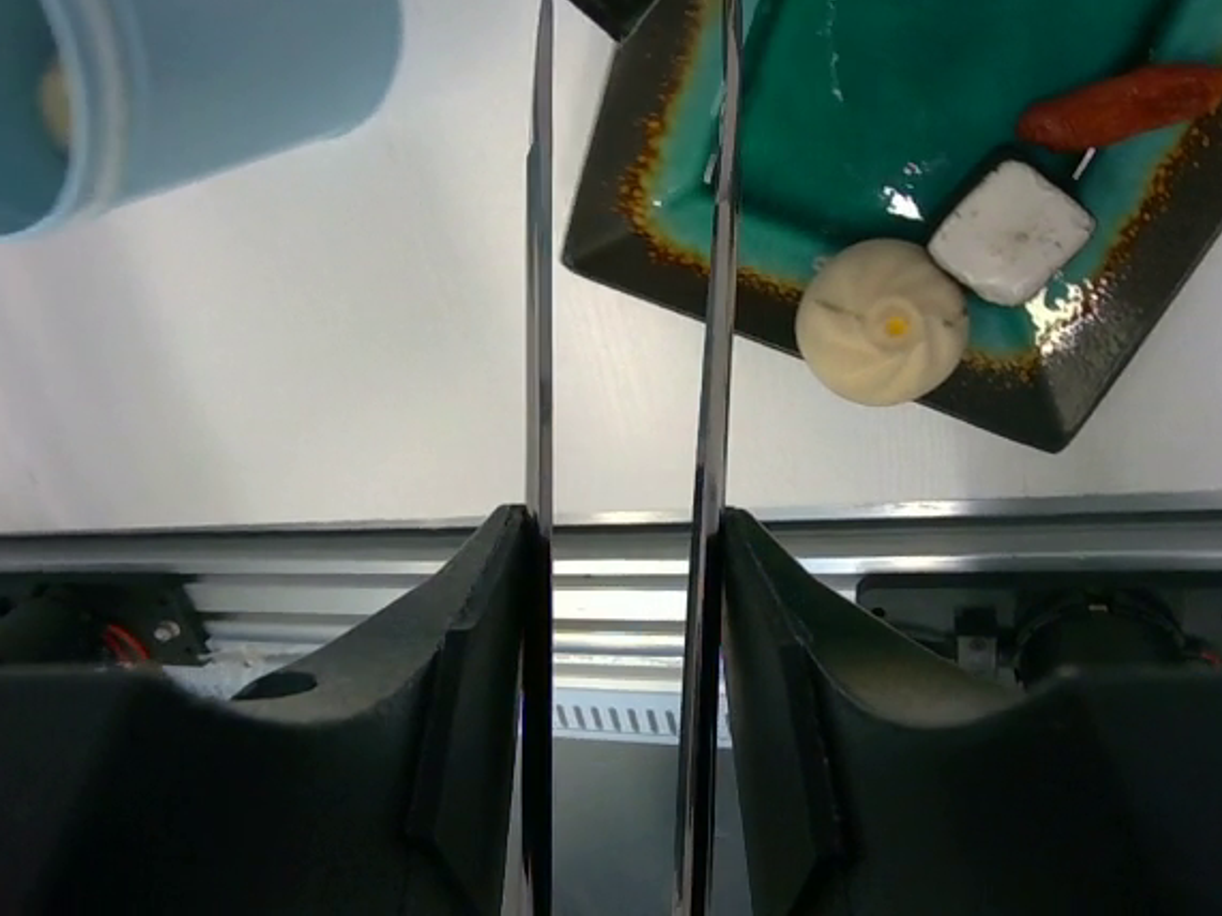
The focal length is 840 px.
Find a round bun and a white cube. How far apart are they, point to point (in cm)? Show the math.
Round bun: at (884, 328), depth ~ 28.1 cm
White cube: at (1017, 225), depth ~ 27.1 cm
Offset in the image plane ~ 5.2 cm
Depth offset = 28.1 - 27.1 = 1.0 cm
Straight-line distance = sqrt(offset in the image plane**2 + depth offset**2) = sqrt(5.2**2 + 1.0**2) = 5.3 cm
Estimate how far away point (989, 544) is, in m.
0.368
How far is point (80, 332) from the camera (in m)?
0.447
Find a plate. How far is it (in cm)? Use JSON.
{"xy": [912, 16], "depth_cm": 27.2}
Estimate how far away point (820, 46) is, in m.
0.283
